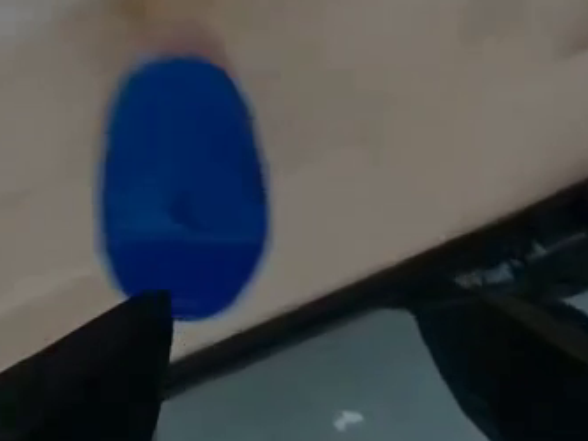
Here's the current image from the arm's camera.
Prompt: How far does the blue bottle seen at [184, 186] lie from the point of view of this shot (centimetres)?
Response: About 13 centimetres.

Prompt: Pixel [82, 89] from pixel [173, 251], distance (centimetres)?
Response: About 10 centimetres.

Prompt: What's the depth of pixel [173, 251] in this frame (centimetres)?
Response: About 14 centimetres.

